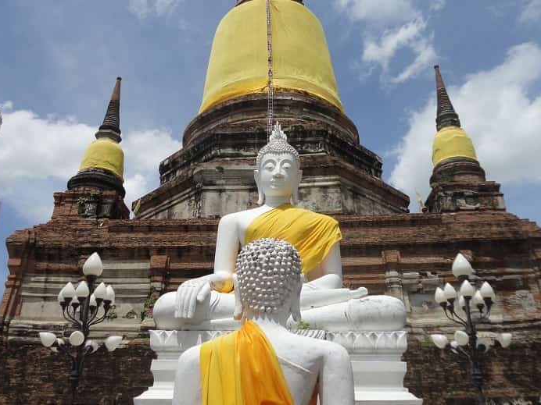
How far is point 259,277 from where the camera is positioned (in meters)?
2.43

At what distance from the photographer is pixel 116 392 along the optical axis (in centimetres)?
855

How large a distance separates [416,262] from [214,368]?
9681 millimetres

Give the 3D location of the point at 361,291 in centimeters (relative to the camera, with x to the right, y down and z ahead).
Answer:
(76, 74, 425)

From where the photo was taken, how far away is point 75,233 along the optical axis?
39.4ft

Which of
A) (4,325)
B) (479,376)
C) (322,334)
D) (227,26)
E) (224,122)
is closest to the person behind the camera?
(322,334)

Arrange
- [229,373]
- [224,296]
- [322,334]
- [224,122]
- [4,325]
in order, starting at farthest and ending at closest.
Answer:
[224,122], [4,325], [224,296], [322,334], [229,373]

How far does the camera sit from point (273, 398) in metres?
2.12

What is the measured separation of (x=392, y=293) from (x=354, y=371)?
24.4ft

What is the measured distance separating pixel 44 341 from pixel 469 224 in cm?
912

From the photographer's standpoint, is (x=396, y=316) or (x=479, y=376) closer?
(x=396, y=316)

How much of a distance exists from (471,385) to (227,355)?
24.6 feet

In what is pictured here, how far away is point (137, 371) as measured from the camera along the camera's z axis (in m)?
8.79

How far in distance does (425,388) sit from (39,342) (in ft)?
25.2

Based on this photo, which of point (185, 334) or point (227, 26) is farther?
point (227, 26)

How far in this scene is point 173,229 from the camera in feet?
39.1

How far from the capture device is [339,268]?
4766 millimetres

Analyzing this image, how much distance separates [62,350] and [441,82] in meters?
15.8

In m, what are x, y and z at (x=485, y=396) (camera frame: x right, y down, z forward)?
(3.50, 3.16, 8.27)

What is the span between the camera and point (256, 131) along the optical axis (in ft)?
46.3

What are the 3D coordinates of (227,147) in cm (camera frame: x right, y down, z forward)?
(-118, -151, 1413)

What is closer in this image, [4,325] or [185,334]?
[185,334]

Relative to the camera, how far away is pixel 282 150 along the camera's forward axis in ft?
16.9
